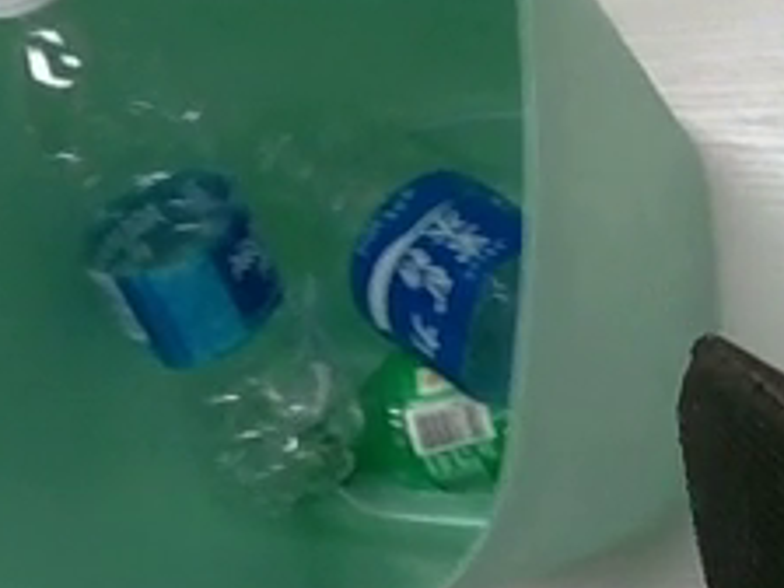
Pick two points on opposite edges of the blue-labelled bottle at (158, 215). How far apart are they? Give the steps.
Physical span ≈ 5.5 cm
Endpoints: (86, 261), (225, 174)
Span in pixels = √((225 − 86)² + (261 − 174)²) = 164 px
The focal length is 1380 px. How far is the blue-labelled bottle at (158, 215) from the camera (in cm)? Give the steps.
Distance = focal length × physical span / span in pixels = 1380 × 5.5 / 164 = 46.3 cm
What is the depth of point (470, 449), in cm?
49.6
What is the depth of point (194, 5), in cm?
45.6
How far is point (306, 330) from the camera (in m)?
0.54
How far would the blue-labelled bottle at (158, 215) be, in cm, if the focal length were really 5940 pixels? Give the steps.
Distance = focal length × physical span / span in pixels = 5940 × 5.5 / 164 = 199.2 cm
